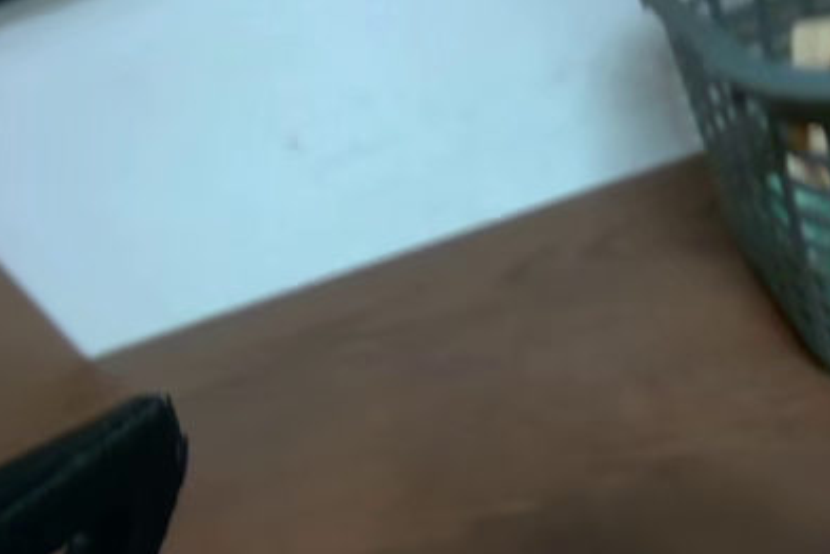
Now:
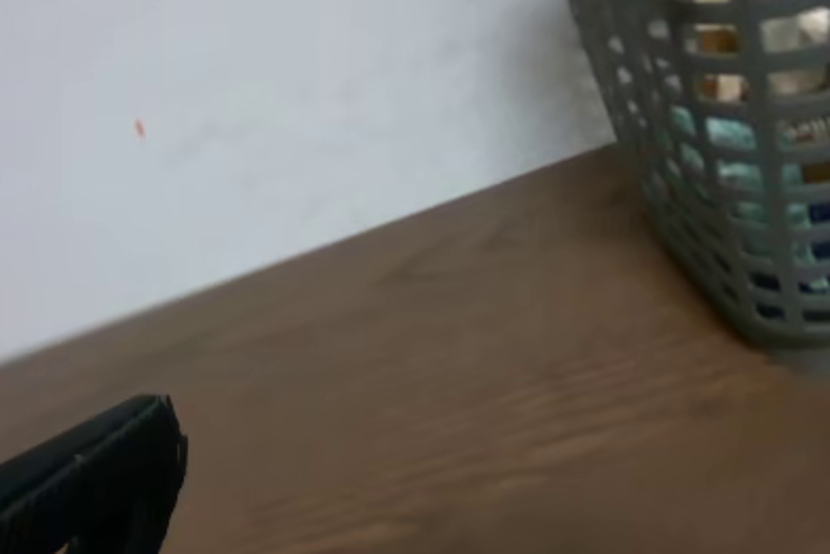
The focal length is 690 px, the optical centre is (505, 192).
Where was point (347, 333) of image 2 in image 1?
[474, 326]
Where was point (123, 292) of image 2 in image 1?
[277, 273]
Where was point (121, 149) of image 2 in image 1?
[278, 158]
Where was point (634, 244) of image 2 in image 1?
[724, 261]
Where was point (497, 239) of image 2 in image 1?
[600, 245]
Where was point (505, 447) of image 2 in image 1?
[615, 443]
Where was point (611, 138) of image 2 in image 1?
[704, 146]
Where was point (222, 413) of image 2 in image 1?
[377, 391]
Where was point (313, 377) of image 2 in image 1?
[449, 365]
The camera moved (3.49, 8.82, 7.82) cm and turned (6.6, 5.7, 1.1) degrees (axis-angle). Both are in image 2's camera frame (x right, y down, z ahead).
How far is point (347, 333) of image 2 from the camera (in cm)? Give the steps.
Match in image 1: (474, 326)
Lens distortion: small
With the camera's turn undone = (474, 326) rotated by (-6.6, -5.7, -1.1) degrees = (406, 414)
Disparity in y = 414 - 333 = 81 px
Pixels from centre = 414 - 192 = 222 px
Depth = (focal length · move down - pixels from centre · move ahead) / disparity = (690 · 8.82 - 222 · 7.82) / 81 = (6085.8 - 1736.04) / 81 = 4349.76 / 81 = 53.7 cm
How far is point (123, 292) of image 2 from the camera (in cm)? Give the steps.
Match in image 1: (277, 273)
Lens distortion: small
With the camera's turn undone = (277, 273) rotated by (-6.6, -5.7, -1.1) degrees = (195, 365)
Disparity in y = 365 - 292 = 73 px
Pixels from centre = 365 - 192 = 173 px
Depth = (focal length · move down - pixels from centre · move ahead) / disparity = (690 · 8.82 - 173 · 7.82) / 73 = (6085.8 - 1352.86) / 73 = 4732.94 / 73 = 64.8 cm
